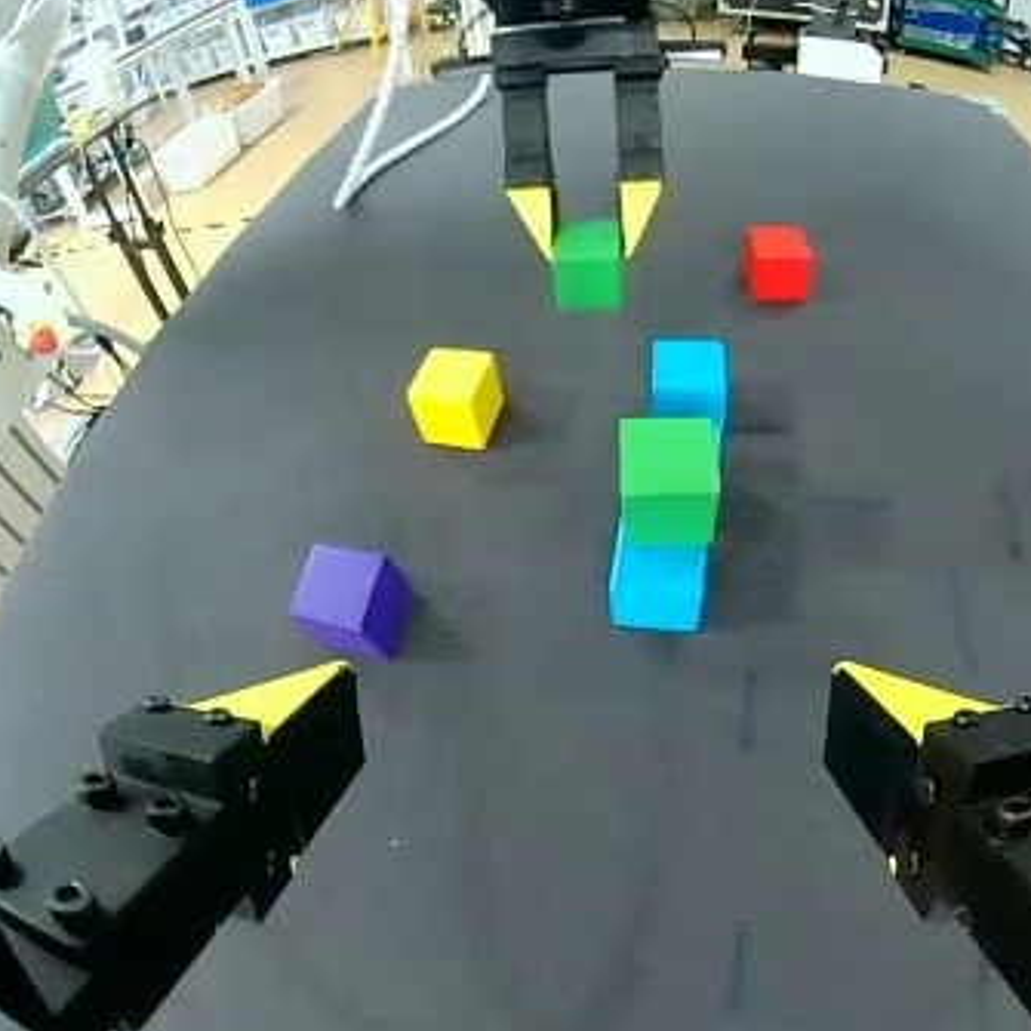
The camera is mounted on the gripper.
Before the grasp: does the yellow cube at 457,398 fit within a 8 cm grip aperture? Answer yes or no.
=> yes
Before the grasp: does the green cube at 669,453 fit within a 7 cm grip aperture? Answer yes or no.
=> yes
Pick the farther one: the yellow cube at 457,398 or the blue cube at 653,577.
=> The more distant is the yellow cube.
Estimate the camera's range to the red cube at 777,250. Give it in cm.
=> That's 32.1 cm.
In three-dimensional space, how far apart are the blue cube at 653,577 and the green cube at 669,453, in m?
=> About 0.042 m.
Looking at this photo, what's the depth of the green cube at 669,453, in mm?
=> That's 197 mm.
